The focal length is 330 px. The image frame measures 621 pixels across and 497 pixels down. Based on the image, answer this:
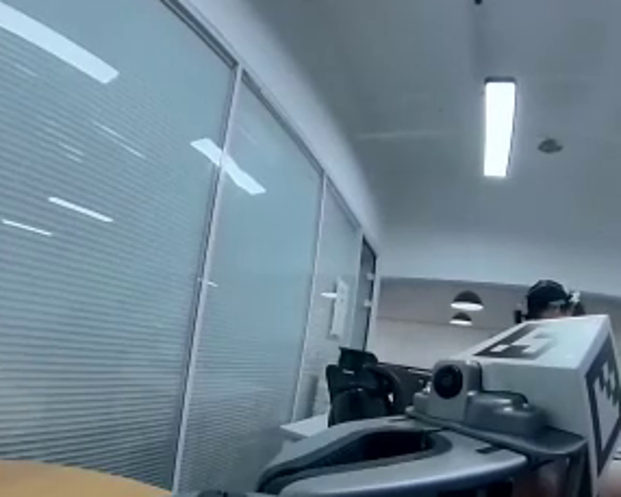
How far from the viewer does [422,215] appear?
4.201m

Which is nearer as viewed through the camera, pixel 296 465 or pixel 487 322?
pixel 296 465

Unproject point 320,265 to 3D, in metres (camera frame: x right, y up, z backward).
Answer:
(0.072, -0.122, -2.404)

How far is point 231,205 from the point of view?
4.749 feet

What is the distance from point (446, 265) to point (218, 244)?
330.2 centimetres

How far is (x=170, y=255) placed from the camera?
109.6cm

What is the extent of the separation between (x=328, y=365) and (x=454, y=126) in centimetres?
268.2

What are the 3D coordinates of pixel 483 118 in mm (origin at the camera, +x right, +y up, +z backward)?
(1655, 1271, -3164)

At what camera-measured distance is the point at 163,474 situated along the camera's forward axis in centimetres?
96.1

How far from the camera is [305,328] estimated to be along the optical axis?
215.6 centimetres

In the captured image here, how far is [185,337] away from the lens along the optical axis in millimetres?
1141

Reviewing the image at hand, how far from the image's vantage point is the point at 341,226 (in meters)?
2.871

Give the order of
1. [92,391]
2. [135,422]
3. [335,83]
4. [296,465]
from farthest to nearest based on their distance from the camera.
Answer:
[335,83], [135,422], [92,391], [296,465]

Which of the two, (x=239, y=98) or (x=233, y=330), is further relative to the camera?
(x=239, y=98)

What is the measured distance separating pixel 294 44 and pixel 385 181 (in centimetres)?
239.1

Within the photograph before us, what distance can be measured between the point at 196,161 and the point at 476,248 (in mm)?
3575

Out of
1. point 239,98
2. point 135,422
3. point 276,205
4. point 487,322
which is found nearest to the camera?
point 135,422

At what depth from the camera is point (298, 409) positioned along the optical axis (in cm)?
206.4

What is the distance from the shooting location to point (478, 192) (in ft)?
13.254

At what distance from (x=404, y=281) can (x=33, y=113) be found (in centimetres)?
406.6

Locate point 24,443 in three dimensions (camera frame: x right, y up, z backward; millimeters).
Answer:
(-718, -475, -527)

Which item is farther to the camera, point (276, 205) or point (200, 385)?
point (276, 205)

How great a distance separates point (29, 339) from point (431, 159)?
420.8 centimetres
